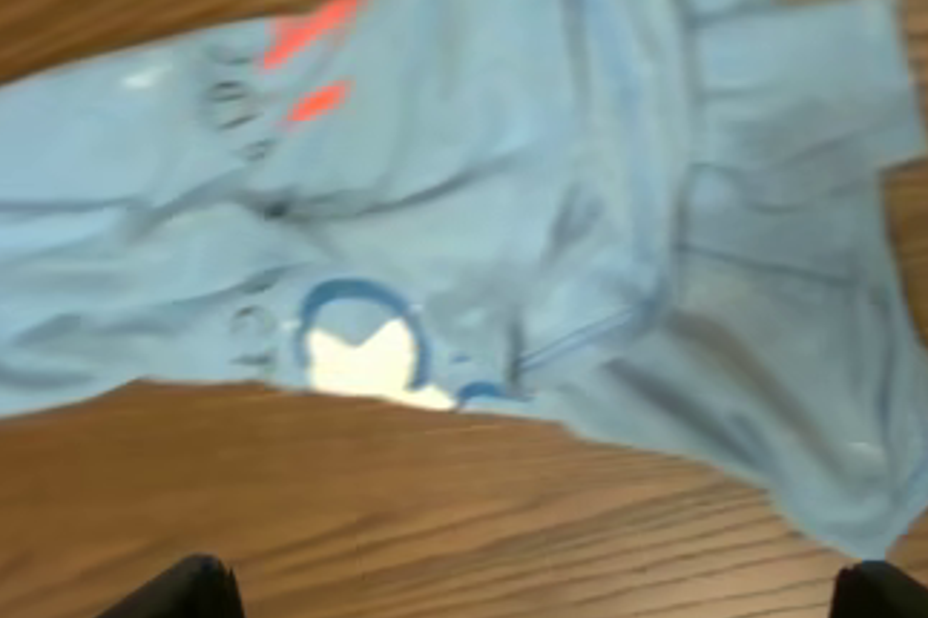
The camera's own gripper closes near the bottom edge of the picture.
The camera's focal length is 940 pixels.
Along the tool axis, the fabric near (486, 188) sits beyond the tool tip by 25 centimeters.
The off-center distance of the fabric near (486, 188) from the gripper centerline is 2 centimeters left.
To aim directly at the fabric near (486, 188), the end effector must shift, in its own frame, down.
